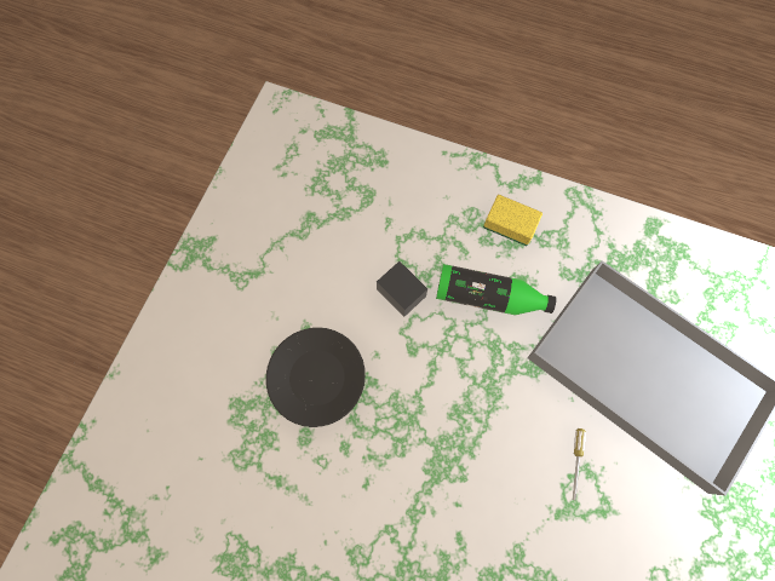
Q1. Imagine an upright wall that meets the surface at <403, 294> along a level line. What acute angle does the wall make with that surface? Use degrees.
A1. 90

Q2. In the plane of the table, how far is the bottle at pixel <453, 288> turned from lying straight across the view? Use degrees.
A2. 13

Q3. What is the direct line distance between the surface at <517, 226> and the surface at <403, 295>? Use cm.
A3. 24.0

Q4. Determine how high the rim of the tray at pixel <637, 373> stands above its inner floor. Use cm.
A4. 4.4

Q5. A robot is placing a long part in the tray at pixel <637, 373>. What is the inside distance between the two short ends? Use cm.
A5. 33.7

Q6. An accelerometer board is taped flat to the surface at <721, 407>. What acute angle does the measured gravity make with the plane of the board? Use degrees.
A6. 90

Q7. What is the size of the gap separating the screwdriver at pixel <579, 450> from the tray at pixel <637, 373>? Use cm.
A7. 4.1

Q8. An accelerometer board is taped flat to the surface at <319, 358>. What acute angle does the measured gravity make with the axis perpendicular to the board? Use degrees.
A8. 0

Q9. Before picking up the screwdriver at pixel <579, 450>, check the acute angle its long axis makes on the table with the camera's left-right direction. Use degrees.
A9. 78

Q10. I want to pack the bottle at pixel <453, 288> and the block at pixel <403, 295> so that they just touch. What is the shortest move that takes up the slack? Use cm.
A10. 1.7

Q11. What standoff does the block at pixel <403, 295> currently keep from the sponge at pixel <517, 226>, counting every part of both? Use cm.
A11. 16.9

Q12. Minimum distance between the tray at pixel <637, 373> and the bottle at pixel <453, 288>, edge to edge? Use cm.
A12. 1.3

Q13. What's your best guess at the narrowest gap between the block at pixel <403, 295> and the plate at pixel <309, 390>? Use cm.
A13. 9.8

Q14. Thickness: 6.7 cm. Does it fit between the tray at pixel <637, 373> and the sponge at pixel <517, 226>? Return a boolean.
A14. true

